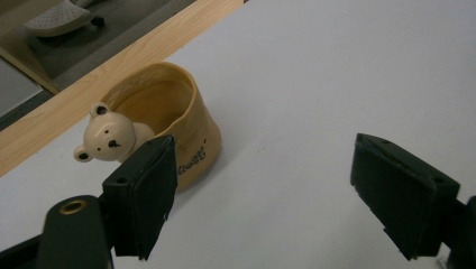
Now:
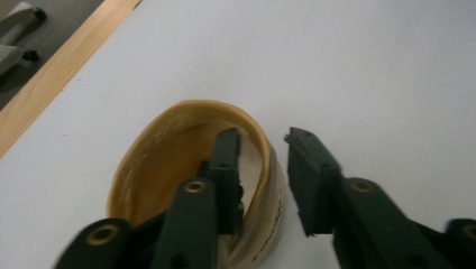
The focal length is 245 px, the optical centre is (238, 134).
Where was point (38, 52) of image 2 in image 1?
[105, 20]
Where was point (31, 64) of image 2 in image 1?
[97, 29]
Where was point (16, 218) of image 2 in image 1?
hidden
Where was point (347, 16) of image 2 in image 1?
[449, 42]
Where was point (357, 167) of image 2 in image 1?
[444, 159]
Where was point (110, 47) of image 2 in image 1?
[228, 22]
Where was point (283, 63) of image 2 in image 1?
[385, 67]
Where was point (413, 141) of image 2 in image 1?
out of view
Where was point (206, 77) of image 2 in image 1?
[314, 64]
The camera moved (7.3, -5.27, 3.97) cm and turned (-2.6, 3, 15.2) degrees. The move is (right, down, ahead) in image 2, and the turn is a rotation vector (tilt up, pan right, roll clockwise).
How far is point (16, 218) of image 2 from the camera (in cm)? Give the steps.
Match in image 1: hidden, so can't triangulate
Estimated depth ~ 20.8 cm
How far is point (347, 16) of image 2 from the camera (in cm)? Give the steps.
Match in image 1: (449, 42)
Lens distortion: small
With the camera's turn undone = (449, 42) rotated by (2.6, -3, -15.2) degrees = (400, -17)
Disparity in x = 400 - 347 = 53 px
Pixels from centre = 400 - 238 = 162 px
Depth = (focal length * move right - pixels from centre * move ahead) / disparity = (245 * 7.3 - 162 * 3.97) / 53 = (1788.5 - 643.14) / 53 = 1145.36 / 53 = 21.6 cm
